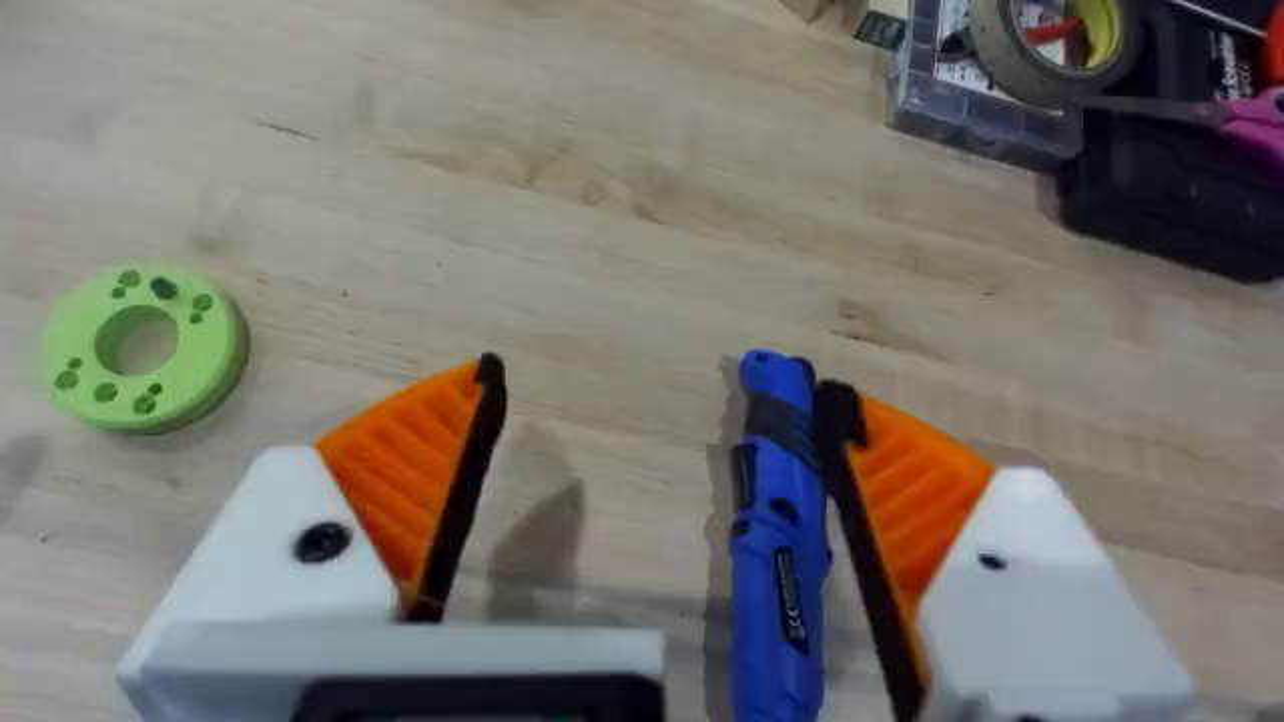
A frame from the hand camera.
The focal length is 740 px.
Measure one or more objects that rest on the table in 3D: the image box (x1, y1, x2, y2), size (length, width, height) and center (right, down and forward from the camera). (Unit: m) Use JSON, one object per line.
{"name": "green plastic ring", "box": [40, 263, 249, 433], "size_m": [0.090, 0.085, 0.023], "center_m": [-0.249, -0.005, 0.376]}

